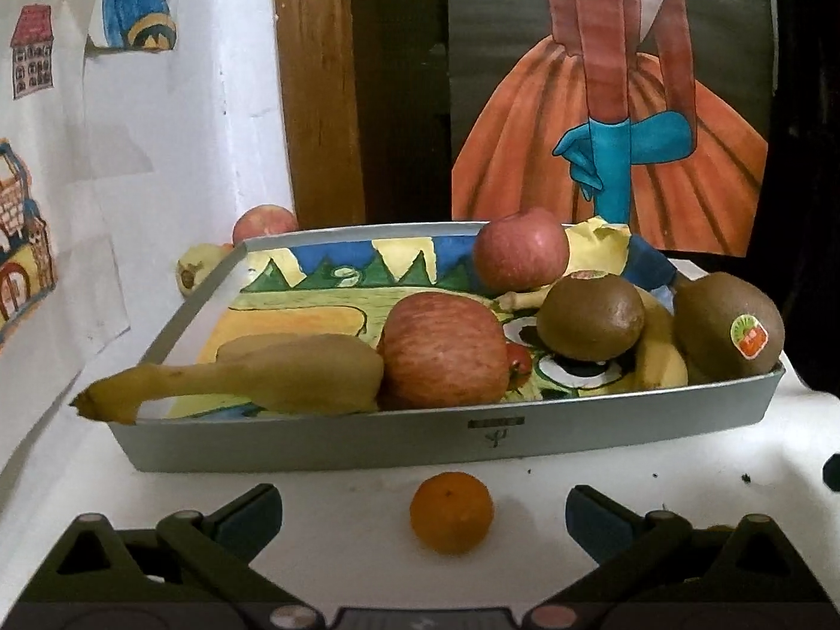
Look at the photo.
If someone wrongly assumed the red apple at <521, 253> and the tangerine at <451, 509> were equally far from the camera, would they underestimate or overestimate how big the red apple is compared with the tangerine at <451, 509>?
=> underestimate
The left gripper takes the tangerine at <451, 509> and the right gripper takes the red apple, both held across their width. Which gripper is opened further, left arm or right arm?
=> right arm
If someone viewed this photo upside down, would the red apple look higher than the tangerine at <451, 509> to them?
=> no
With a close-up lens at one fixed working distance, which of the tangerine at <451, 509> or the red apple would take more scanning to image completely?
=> the red apple
